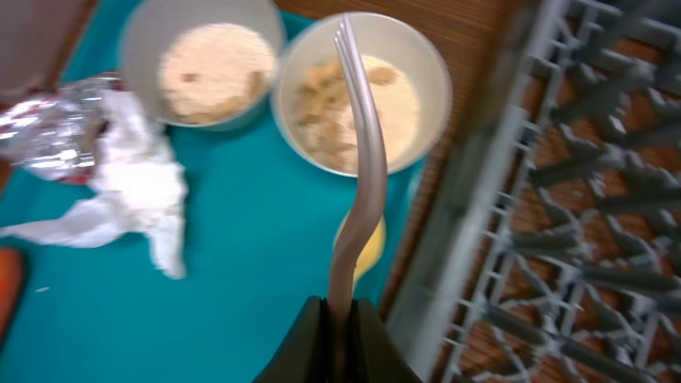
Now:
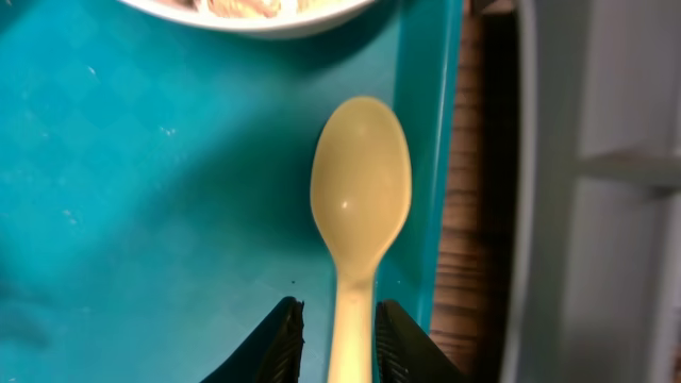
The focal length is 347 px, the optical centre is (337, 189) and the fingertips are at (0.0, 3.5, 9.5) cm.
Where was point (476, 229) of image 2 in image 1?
[398, 274]
